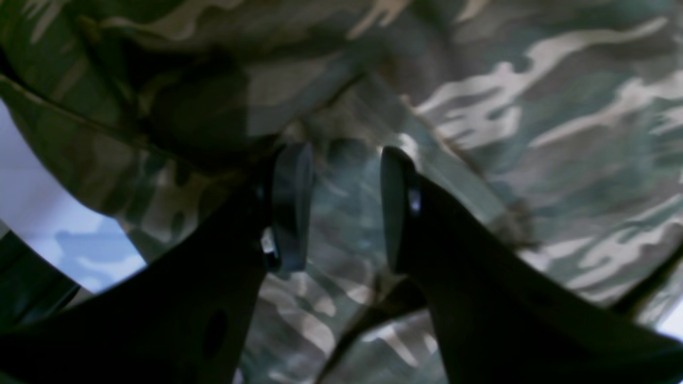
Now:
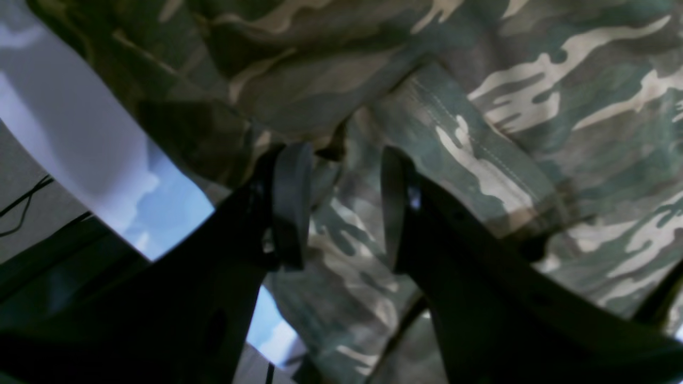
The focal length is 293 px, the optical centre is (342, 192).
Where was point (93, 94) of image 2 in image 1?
out of view
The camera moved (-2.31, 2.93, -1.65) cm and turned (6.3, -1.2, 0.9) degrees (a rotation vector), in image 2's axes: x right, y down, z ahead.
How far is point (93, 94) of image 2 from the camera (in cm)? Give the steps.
Same point in image 1: out of view, so can't triangulate
Depth by eye: about 13.6 cm
